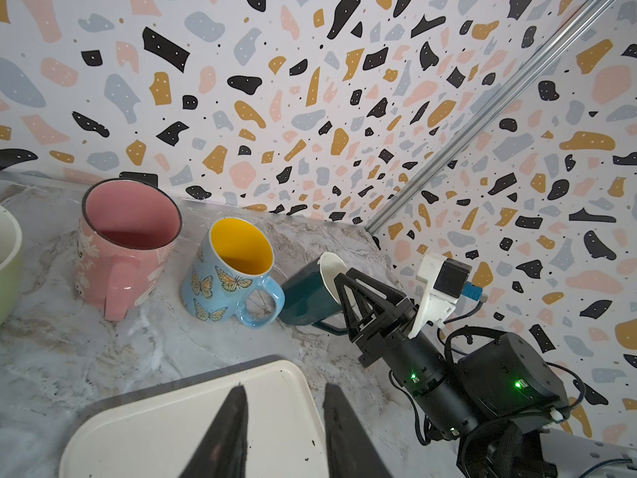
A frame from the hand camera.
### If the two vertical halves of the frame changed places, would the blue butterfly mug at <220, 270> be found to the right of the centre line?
yes

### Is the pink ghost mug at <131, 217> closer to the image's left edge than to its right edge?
yes

